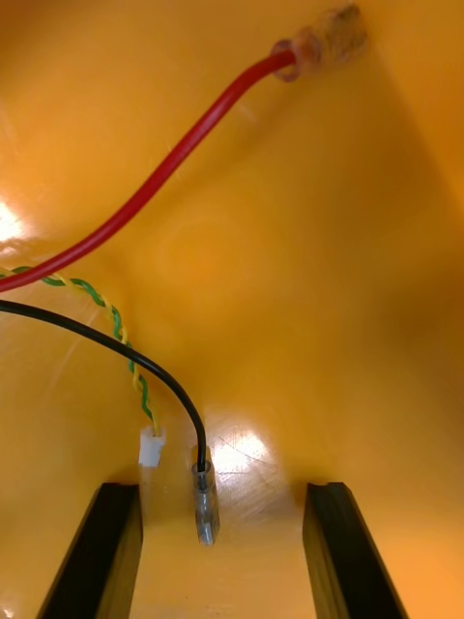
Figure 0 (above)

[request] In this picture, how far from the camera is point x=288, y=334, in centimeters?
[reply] 8.6 cm.
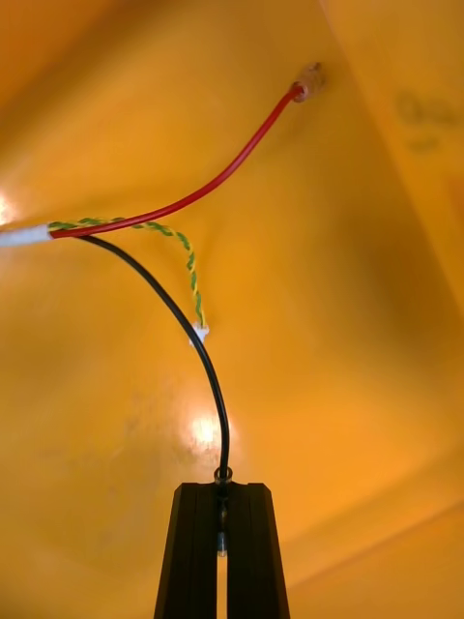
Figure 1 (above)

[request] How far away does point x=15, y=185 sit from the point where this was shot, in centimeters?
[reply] 11.6 cm.
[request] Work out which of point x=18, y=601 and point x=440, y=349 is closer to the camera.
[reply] Point x=440, y=349.
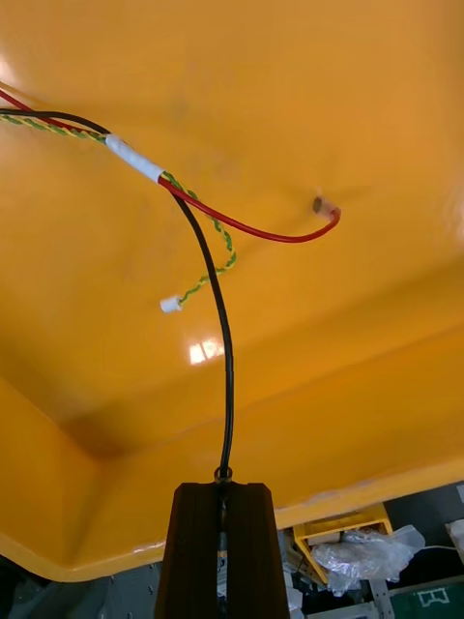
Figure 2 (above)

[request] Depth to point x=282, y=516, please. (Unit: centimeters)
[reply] 17.6 cm.
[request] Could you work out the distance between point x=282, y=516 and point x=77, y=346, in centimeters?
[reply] 13.3 cm.
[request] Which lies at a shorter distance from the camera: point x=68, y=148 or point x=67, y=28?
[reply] Point x=67, y=28.
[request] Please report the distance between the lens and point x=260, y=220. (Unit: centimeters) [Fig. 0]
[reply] 7.6 cm.
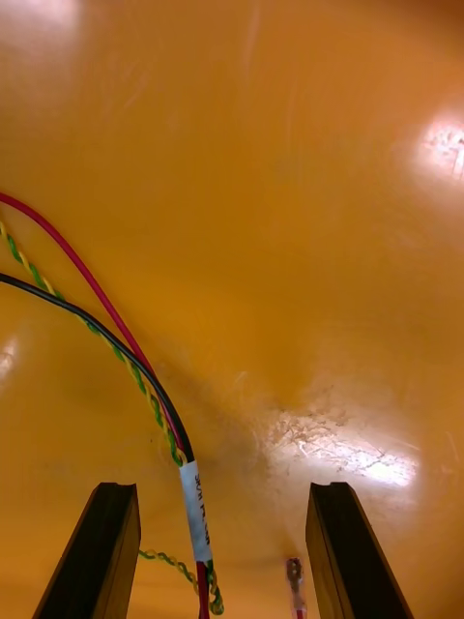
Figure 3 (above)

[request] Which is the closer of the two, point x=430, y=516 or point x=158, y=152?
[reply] Point x=158, y=152.
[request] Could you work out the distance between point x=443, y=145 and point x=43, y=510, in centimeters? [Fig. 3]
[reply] 16.7 cm.
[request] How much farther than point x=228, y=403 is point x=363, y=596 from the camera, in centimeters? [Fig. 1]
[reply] 4.5 cm.
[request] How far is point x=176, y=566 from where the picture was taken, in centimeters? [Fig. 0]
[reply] 11.4 cm.
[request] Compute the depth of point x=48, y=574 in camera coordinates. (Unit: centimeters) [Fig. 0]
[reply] 11.2 cm.
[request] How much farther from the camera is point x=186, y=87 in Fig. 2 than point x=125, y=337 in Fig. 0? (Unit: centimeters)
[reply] 5.5 cm.
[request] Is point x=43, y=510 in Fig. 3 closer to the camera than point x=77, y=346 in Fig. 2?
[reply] Yes.
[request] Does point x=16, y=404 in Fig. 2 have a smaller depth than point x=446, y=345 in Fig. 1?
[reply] No.
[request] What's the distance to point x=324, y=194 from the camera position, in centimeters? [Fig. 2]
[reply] 15.8 cm.
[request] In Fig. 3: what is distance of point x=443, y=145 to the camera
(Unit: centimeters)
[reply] 8.9 cm.
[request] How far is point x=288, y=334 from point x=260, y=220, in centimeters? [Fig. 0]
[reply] 2.6 cm.
